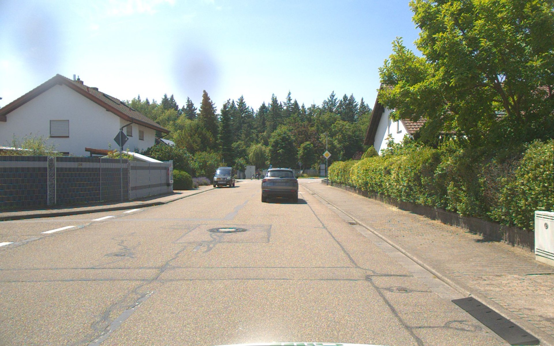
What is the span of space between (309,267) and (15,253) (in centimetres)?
519

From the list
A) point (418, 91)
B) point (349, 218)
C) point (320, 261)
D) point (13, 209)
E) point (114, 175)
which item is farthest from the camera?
point (114, 175)

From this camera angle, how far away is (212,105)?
6674cm

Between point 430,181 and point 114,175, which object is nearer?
point 430,181

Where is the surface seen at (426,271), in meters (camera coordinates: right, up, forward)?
(2.25, -1.50, 7.25)

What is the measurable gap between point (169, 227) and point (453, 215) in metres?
7.60

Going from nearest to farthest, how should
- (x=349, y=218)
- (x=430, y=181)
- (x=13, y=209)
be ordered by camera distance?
(x=430, y=181) < (x=349, y=218) < (x=13, y=209)

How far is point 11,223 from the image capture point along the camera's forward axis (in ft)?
43.2

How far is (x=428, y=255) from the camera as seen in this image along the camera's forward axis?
27.4 ft

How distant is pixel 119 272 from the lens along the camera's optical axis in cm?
662

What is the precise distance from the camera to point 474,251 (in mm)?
8623

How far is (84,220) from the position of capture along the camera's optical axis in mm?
13899

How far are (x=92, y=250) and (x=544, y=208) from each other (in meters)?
7.98

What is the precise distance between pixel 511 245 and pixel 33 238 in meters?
9.94

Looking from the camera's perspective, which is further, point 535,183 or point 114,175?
point 114,175

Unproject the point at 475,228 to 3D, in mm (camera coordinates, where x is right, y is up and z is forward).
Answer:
(4658, -1328, 11175)

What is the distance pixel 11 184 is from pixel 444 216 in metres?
15.0

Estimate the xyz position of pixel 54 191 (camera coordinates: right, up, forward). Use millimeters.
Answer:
(-8956, -815, 18419)

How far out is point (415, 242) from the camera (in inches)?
384

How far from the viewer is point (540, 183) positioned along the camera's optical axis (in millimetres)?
7911

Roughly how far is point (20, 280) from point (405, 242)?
7042 mm

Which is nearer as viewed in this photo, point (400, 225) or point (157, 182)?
point (400, 225)

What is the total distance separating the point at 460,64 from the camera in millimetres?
10101
